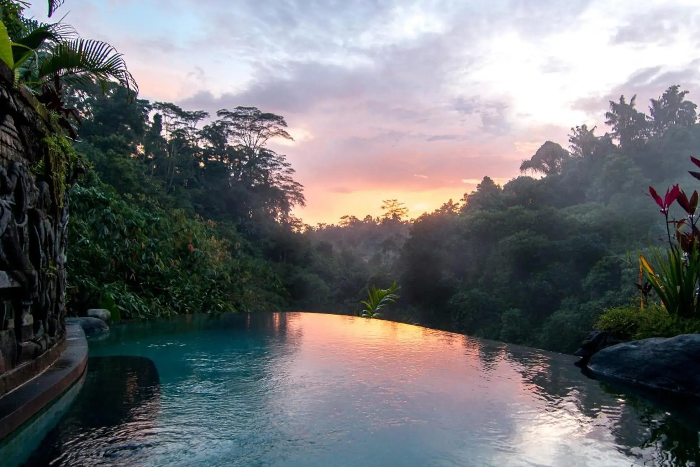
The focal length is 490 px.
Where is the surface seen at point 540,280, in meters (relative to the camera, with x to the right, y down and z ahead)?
(6.70, 1.66, 16.73)

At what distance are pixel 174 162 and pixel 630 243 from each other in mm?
20050

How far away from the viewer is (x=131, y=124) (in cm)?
2238

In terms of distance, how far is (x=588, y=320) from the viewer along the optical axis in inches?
532

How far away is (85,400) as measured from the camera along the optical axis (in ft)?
9.76

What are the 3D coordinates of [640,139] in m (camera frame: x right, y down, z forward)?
(22.36, -7.23, 36.09)

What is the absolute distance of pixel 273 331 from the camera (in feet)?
20.7

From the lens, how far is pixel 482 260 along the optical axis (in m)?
20.3

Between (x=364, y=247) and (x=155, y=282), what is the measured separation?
33.8m

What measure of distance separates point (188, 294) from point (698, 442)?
9.47 metres

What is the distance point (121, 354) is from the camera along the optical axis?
178 inches

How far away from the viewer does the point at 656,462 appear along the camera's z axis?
202cm

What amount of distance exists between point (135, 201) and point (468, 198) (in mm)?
20159

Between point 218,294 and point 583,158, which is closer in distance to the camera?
point 218,294

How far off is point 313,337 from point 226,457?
3.74 metres

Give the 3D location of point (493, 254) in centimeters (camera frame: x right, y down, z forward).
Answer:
(582, 83, 1934)

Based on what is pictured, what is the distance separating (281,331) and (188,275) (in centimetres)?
531

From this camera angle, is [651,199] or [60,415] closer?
[60,415]

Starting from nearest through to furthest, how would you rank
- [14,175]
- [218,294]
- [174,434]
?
[174,434] → [14,175] → [218,294]

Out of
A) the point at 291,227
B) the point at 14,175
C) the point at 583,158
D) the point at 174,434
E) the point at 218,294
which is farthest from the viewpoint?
the point at 583,158

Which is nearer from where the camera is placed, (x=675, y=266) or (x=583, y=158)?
(x=675, y=266)

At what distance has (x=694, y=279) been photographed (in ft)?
13.4

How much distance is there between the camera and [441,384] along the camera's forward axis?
3388 millimetres
